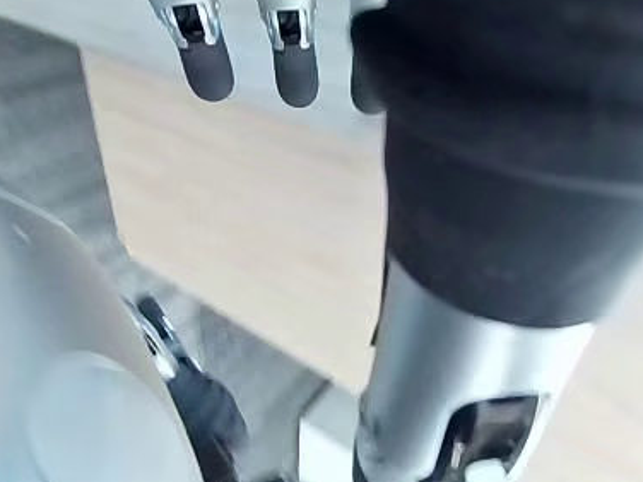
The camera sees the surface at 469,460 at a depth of 0.079 metres.
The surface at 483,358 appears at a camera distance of 0.067 metres.
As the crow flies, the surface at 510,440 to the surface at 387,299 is 0.026 metres.
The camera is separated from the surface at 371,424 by 0.093 metres.
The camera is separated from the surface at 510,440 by 0.075 metres.
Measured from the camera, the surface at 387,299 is 0.077 metres away.
